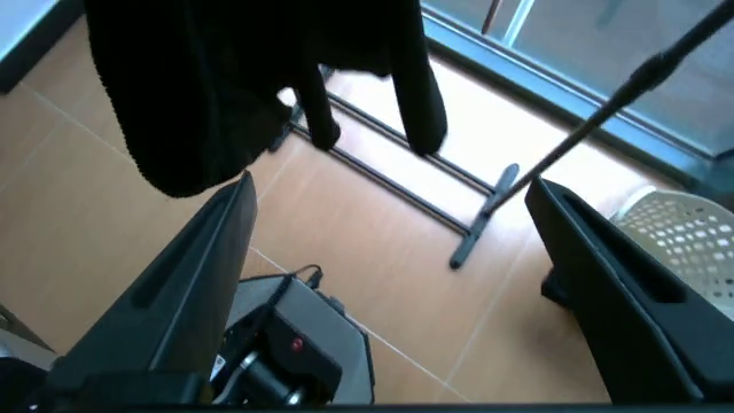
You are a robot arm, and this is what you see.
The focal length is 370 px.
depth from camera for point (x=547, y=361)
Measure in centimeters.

It's 111.7 cm away.

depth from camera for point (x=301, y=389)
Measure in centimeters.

It's 95.0 cm away.

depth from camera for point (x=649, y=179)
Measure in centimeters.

It's 122.4 cm away.

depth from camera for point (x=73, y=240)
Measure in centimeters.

It's 129.4 cm away.

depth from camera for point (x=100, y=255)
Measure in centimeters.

It's 127.6 cm away.

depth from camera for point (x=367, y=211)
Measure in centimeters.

It's 124.7 cm away.

